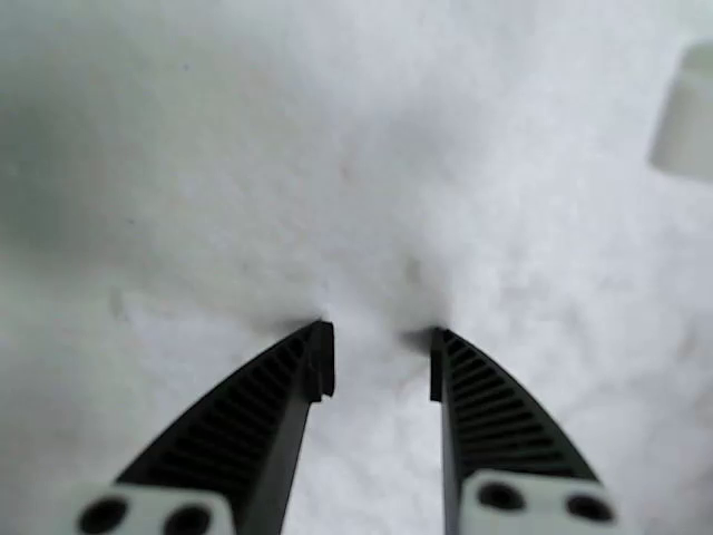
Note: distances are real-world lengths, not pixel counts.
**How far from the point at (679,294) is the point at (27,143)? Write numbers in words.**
one hundred seventy-seven millimetres

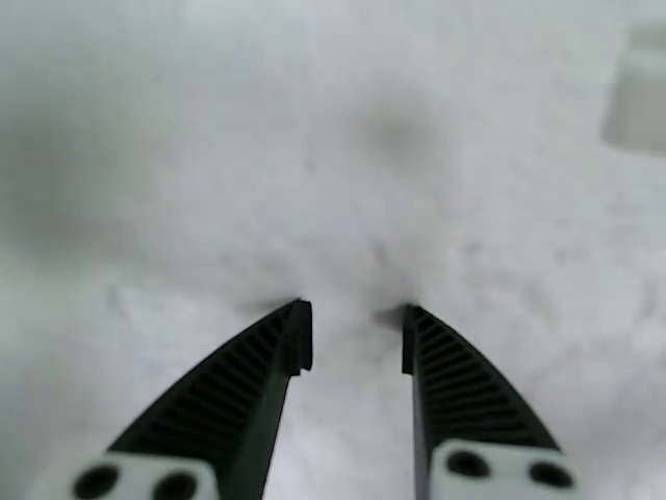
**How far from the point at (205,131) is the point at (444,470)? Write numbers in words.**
ninety-five millimetres

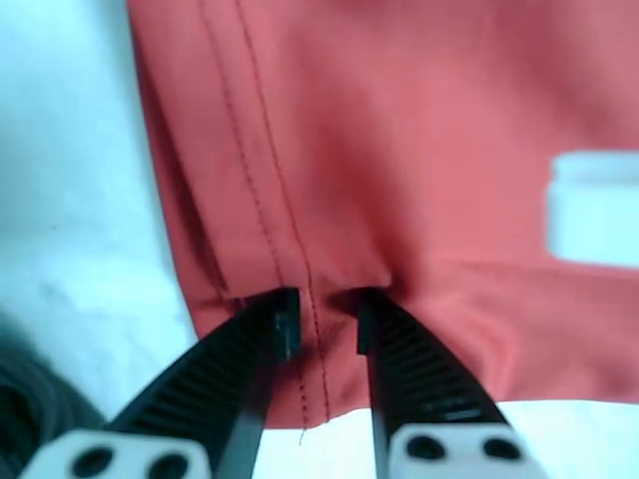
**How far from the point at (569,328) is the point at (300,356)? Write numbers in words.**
eighty-two millimetres

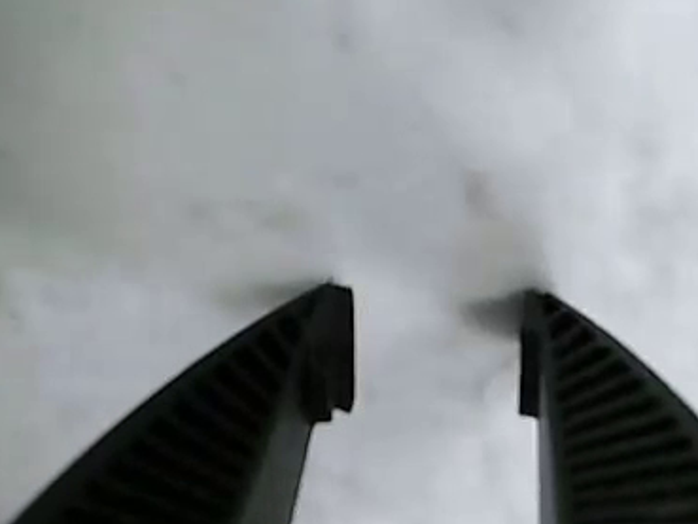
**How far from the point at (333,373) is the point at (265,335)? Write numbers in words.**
fourteen millimetres

